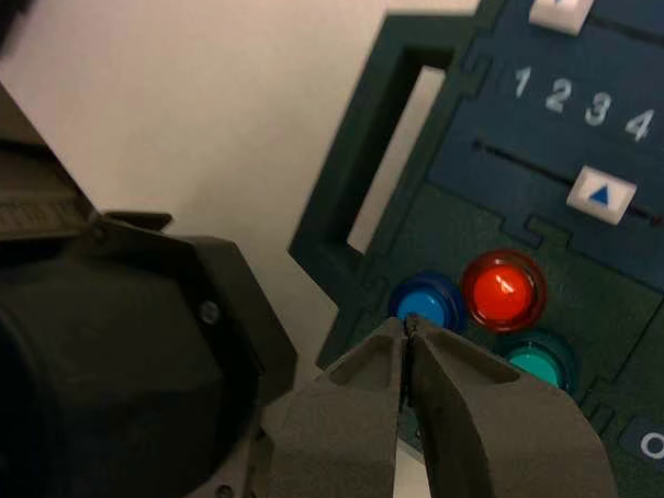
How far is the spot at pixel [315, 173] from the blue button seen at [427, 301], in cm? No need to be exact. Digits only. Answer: 16
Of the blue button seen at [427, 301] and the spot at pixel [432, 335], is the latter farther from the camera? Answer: no
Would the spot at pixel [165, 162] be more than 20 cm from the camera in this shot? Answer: yes
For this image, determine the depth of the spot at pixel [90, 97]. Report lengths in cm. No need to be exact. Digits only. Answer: 42
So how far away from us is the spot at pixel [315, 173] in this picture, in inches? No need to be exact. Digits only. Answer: 12
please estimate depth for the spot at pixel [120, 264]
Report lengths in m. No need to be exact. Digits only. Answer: 0.21
